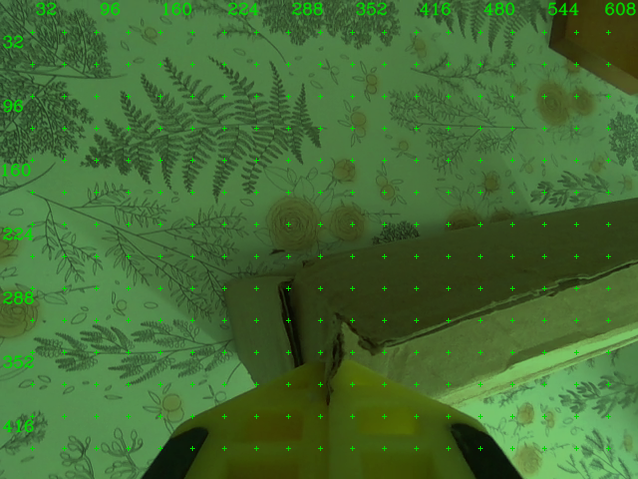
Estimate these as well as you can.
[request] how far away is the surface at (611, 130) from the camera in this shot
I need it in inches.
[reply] 15.8
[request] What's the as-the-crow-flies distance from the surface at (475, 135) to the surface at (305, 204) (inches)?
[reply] 6.7
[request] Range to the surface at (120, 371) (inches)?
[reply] 9.1
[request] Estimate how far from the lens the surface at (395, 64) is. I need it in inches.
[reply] 12.6
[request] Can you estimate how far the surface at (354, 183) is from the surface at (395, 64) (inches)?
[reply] 4.4
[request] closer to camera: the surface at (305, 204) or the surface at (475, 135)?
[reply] surface at (305, 204)
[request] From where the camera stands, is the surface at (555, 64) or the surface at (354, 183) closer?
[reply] surface at (354, 183)
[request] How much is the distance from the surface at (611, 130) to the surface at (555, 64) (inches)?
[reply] 3.7
